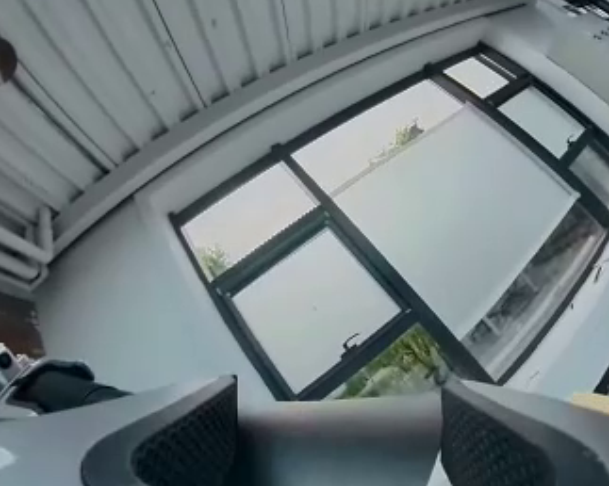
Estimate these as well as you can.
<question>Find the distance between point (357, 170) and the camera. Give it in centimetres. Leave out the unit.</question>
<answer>199.0</answer>
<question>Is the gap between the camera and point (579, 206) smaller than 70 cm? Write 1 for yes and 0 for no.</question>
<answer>0</answer>
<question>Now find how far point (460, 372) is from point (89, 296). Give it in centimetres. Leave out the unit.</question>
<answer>226.7</answer>
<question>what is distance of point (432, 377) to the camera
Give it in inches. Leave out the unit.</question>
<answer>56.4</answer>
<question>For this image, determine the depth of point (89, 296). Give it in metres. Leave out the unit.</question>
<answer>1.579</answer>
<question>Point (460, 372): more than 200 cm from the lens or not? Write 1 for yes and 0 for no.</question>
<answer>0</answer>
